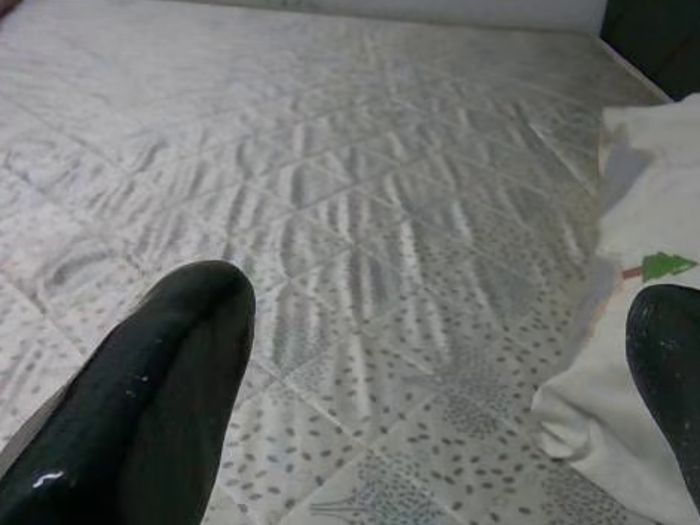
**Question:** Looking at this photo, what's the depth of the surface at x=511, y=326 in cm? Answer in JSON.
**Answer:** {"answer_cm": 59.8}

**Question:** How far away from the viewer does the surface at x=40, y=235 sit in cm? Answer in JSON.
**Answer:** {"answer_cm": 67.6}

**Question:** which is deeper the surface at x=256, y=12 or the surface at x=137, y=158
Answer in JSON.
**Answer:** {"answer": "surface at x=256, y=12"}

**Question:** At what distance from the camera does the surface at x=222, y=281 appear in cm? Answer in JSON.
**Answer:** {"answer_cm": 9.5}

